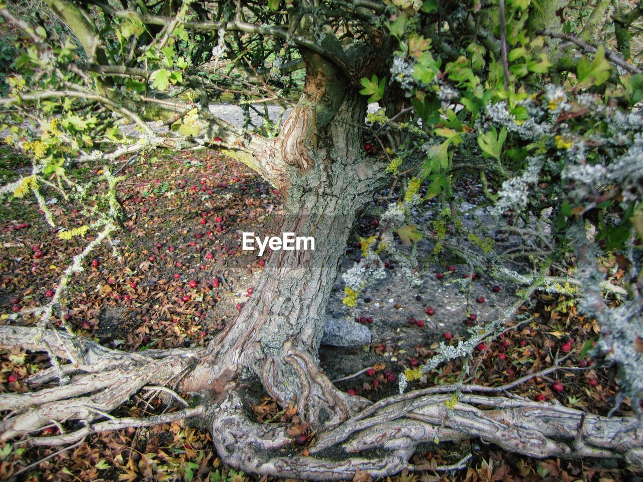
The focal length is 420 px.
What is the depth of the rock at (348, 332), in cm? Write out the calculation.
Opposite edges: (323, 330), (371, 336)
Real size ~ 37.2 cm
Apparent size = sqrt((371 - 323)**2 + (336 - 330)**2) = 48 px
Distance from the camera = focal length * real size / apparent size = 420 * 37.2 / 48 = 325.5 cm
